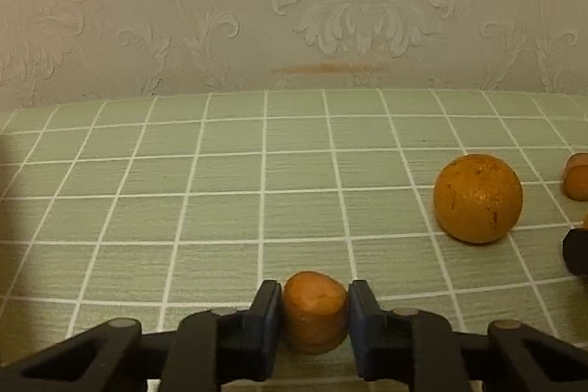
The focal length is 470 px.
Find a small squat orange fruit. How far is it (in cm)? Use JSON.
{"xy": [476, 193], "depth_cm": 18.7}
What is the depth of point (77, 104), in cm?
30.4
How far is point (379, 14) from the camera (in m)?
0.315
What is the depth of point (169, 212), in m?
0.218
